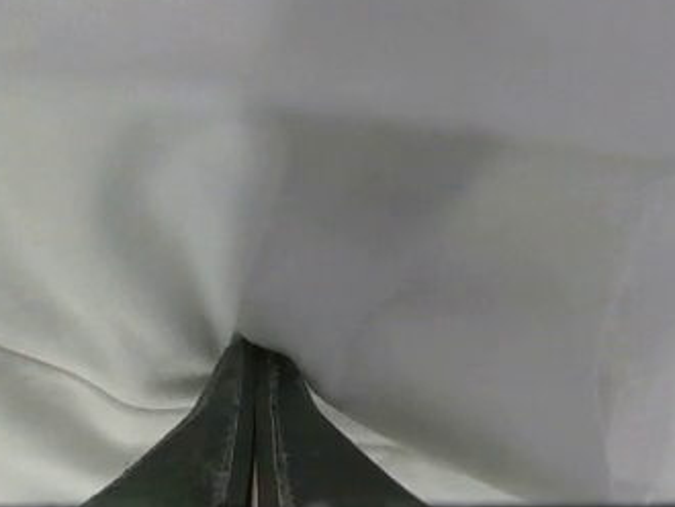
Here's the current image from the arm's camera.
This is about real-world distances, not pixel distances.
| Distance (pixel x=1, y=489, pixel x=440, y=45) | 12.0cm |
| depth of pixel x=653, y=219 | 13.2cm |
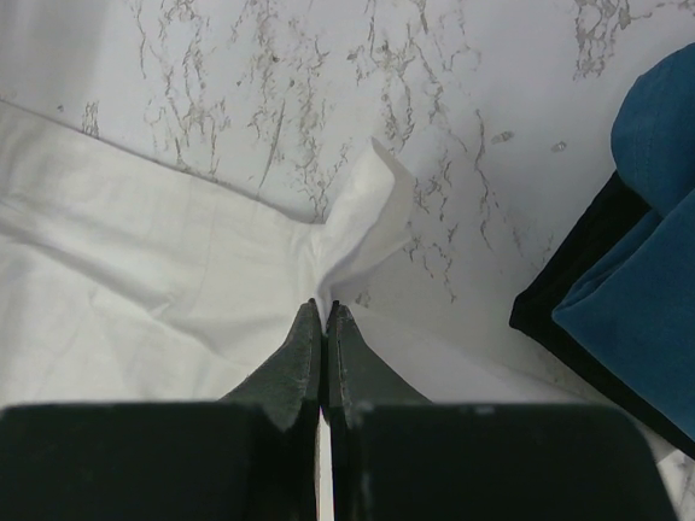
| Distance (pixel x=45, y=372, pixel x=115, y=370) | 7.5cm |
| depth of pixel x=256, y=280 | 28.8cm |
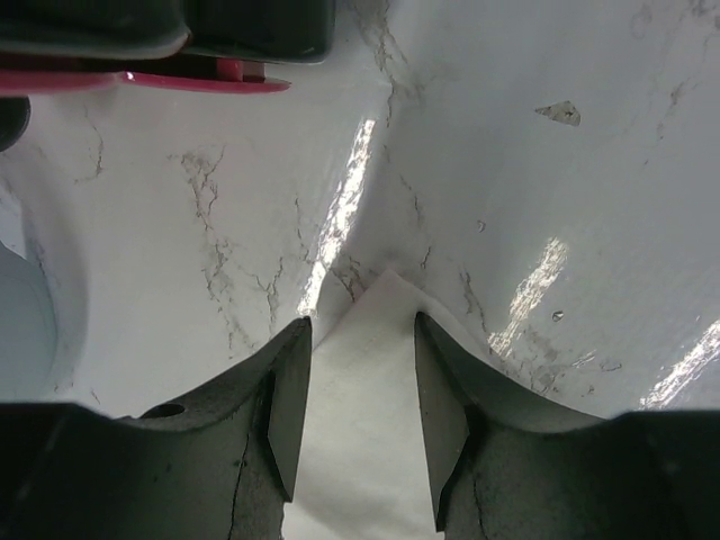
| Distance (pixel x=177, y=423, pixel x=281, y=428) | 3.9cm |
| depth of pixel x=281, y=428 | 9.7cm |
